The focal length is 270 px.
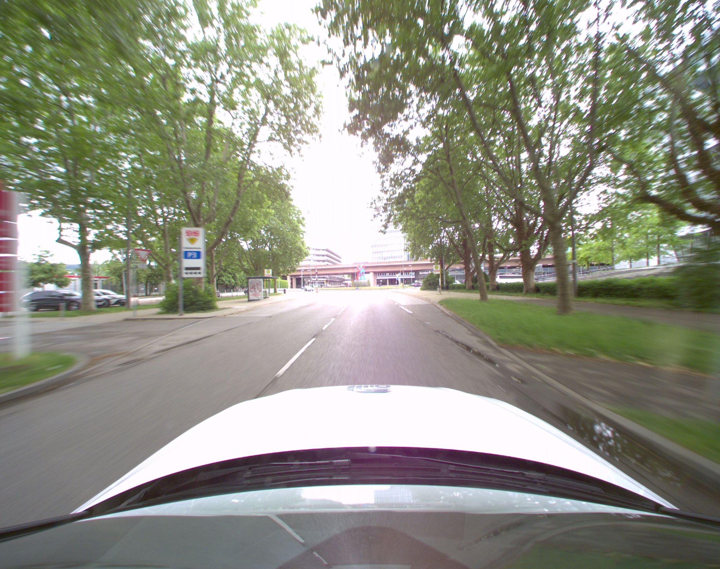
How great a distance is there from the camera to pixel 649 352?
506 cm

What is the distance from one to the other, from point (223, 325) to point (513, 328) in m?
11.1

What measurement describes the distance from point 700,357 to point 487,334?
12.1 feet

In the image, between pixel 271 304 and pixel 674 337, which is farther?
pixel 271 304

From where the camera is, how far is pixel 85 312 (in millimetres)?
16901

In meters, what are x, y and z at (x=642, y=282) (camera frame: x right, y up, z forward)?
(16.38, 0.01, 15.94)

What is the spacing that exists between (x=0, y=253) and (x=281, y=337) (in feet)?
20.4

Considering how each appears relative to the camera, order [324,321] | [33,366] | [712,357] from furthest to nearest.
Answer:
[324,321] → [33,366] → [712,357]

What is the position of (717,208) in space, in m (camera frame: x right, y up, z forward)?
(14.08, 2.93, 10.75)

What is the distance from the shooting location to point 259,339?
7.95 meters

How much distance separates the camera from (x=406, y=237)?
56.3m

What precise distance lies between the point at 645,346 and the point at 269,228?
43.7 meters

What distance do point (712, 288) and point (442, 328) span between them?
11003mm

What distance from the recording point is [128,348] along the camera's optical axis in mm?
7493

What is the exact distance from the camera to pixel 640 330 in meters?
6.64

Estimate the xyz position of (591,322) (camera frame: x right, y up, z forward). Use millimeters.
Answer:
(6370, -1111, 7587)

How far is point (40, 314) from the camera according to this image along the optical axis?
16644 millimetres

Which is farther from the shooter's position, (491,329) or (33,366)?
(491,329)

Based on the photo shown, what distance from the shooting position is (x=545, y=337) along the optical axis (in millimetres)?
6202

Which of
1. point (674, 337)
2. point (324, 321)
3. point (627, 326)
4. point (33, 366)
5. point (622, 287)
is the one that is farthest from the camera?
point (622, 287)

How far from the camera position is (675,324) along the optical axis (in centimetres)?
774

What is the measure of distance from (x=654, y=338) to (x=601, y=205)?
23.2 metres

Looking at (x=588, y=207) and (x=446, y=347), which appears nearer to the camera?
(x=446, y=347)
